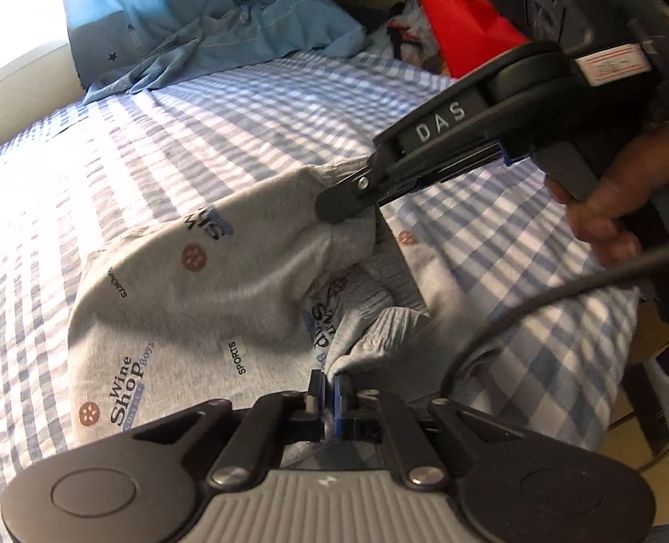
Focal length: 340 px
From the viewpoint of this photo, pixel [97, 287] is 0.170 metres away.
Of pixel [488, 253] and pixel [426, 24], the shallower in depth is pixel [488, 253].
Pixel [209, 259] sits 0.170 metres from the camera.
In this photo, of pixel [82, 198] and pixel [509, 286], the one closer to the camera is pixel [509, 286].
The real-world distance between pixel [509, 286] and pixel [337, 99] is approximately 0.475 metres.
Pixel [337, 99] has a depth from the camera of 0.571 metres.
